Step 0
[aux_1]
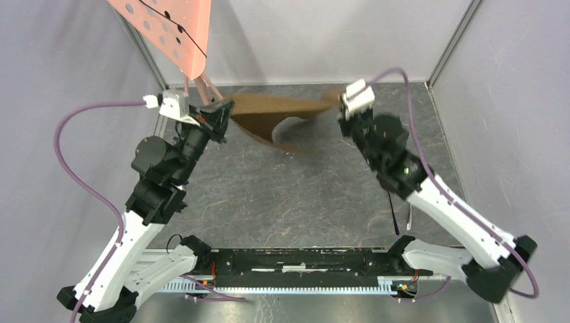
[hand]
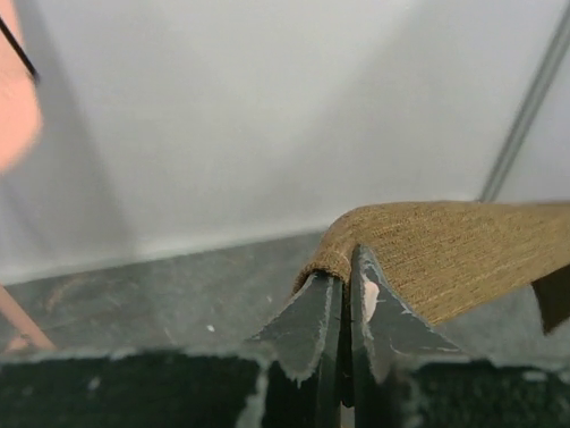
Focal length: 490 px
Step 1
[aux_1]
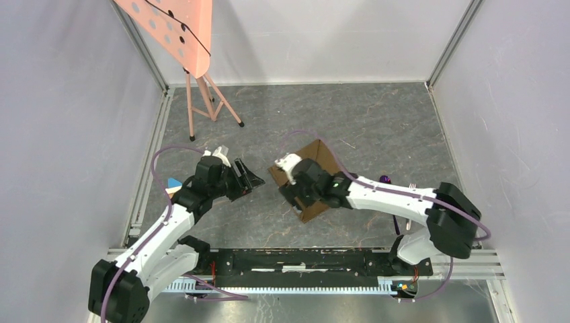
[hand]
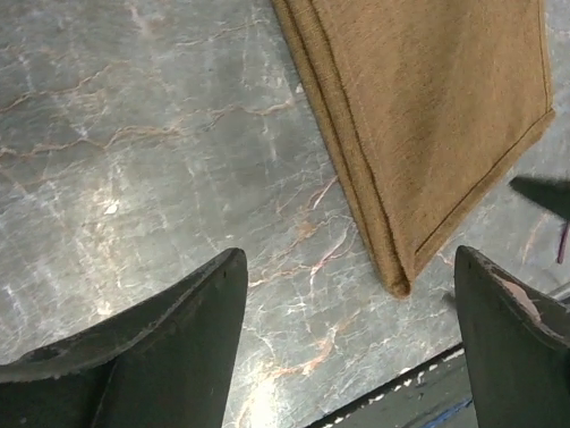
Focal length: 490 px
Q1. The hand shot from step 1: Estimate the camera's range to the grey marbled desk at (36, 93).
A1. 7.2 inches or so.

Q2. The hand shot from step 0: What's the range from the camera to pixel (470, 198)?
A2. It's 41.2 inches away.

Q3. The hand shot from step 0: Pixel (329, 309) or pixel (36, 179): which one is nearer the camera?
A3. Pixel (329, 309), I think.

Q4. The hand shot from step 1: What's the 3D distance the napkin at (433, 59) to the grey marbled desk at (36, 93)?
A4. 8.9 inches

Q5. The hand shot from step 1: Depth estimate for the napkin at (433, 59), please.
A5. Its depth is about 11.9 inches.

